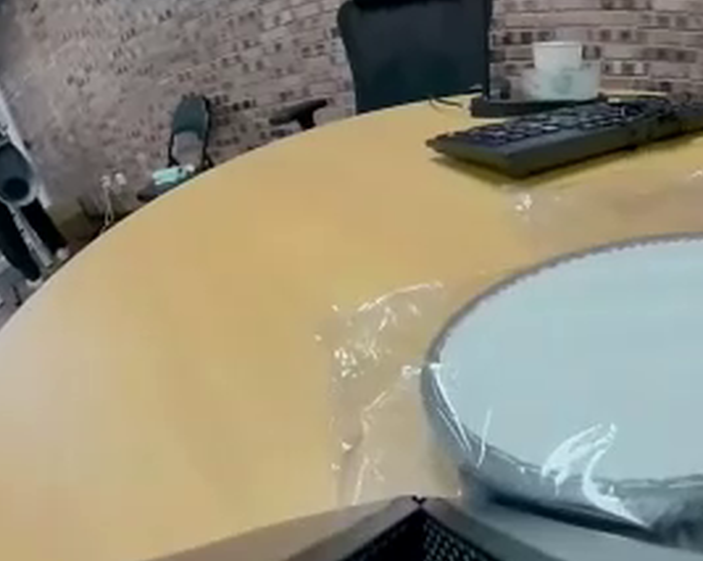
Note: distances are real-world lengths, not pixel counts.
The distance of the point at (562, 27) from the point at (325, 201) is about 1.49 m.
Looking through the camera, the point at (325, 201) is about 0.34 m away.
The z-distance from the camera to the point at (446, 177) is 0.33 m.
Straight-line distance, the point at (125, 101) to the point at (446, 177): 2.93 m.
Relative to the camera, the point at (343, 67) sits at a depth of 1.74 m.
